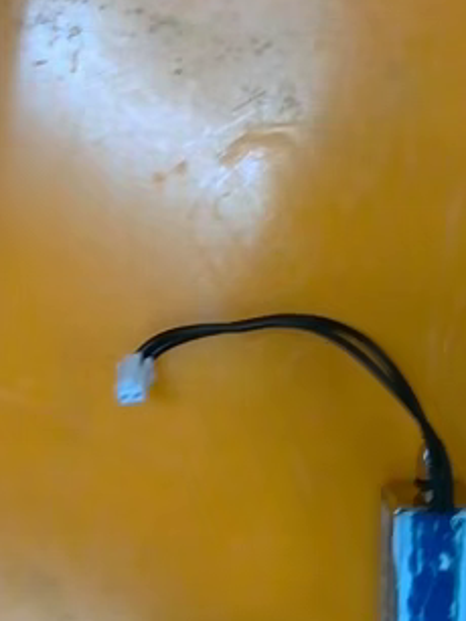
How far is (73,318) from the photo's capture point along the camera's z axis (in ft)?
0.472

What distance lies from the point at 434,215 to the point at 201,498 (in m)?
0.065

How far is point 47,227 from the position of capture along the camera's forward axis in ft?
0.468

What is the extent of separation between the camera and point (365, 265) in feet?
0.452

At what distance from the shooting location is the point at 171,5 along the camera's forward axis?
0.448 ft

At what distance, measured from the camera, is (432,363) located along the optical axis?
13.9 centimetres

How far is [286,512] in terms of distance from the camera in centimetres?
14.4

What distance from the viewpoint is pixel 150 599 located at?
14.8 cm

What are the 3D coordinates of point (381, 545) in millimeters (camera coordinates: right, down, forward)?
(27, 43, 141)

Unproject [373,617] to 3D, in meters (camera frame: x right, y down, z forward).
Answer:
(0.027, 0.058, 0.144)

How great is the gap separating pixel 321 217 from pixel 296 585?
0.068 metres

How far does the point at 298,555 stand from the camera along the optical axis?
14.5 cm

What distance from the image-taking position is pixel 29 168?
142 millimetres

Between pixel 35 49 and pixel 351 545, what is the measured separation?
0.103m

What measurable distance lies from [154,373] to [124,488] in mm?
23

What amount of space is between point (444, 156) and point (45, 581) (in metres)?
0.107

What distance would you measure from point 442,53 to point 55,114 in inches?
2.58

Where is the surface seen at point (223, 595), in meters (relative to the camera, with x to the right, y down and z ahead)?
(-0.002, 0.054, 0.147)
